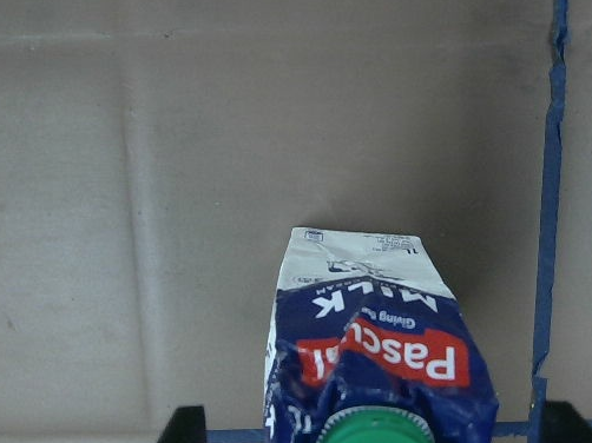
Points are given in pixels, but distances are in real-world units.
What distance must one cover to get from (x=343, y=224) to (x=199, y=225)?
3.29 inches

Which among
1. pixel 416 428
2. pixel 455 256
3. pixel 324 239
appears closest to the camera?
pixel 416 428

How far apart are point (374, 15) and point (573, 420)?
23.1 cm

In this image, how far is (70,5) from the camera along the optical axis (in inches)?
11.81

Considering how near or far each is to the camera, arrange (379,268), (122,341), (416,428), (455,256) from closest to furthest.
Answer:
(416,428) < (379,268) < (455,256) < (122,341)

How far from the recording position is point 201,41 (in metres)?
0.300

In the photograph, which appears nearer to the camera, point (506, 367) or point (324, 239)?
point (324, 239)

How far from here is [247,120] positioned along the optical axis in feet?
1.010

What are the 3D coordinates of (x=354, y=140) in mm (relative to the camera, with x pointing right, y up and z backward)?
(33, 46, -307)

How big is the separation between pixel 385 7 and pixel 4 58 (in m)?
0.210

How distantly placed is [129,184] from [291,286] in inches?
5.72

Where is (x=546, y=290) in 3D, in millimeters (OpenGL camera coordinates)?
(151, -42, -319)

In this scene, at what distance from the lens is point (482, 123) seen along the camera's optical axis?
301mm

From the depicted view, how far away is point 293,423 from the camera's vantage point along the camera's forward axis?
0.457 ft

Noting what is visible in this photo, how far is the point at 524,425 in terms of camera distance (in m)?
0.337

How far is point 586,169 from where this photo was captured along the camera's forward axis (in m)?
0.303

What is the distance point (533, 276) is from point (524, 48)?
0.132m

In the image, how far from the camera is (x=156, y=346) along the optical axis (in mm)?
337

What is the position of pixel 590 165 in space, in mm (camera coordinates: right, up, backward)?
(169, 32, -303)

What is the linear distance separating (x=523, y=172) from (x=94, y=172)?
0.245 m

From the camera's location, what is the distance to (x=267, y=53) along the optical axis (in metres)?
0.300

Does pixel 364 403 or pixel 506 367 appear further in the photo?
pixel 506 367
